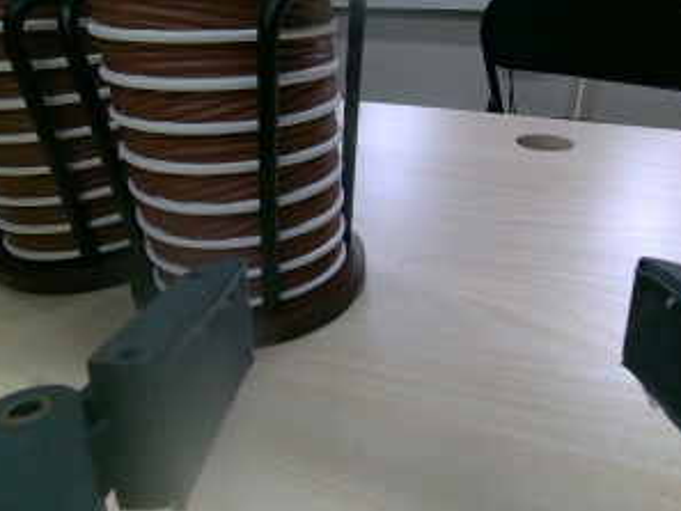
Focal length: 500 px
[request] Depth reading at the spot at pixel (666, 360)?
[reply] I'd estimate 7.9 cm.
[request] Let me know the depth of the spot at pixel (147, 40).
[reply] 15.8 cm.
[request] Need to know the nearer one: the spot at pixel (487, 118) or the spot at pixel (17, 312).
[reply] That's the spot at pixel (17, 312).
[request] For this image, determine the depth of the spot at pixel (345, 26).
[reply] About 163.9 cm.
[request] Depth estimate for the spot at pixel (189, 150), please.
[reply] It's about 17.6 cm away.
